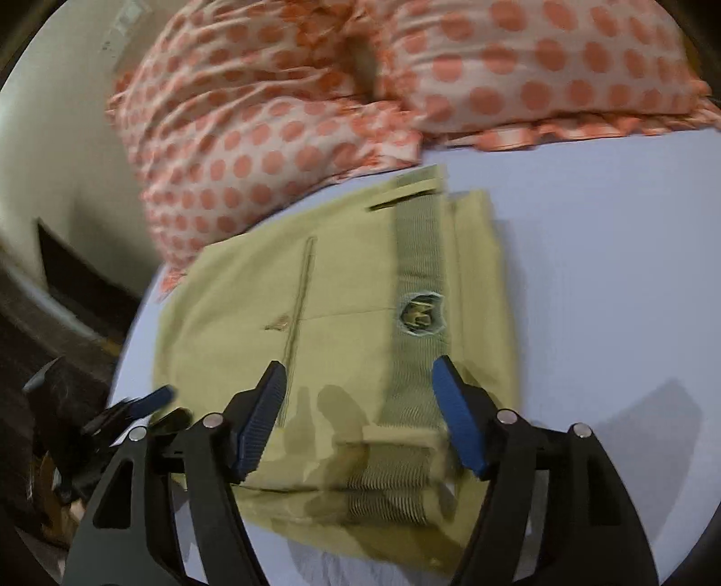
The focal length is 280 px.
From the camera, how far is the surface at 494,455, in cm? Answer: Its depth is about 6.1 cm.
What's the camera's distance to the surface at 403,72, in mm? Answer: 192 mm.
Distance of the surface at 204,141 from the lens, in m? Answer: 0.277 m from the camera.
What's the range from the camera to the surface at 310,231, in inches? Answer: It's 8.1 in away.
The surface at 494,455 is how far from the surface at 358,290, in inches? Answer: That's roughly 4.4 in.
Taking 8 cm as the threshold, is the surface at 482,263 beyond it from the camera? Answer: Yes.
